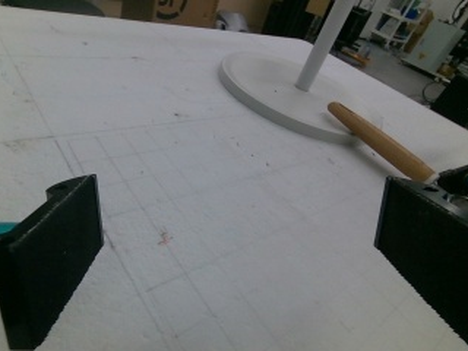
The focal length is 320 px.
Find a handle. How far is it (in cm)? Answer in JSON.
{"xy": [395, 154], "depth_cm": 29.0}
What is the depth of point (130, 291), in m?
0.136
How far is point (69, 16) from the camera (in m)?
0.404
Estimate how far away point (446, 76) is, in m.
3.877
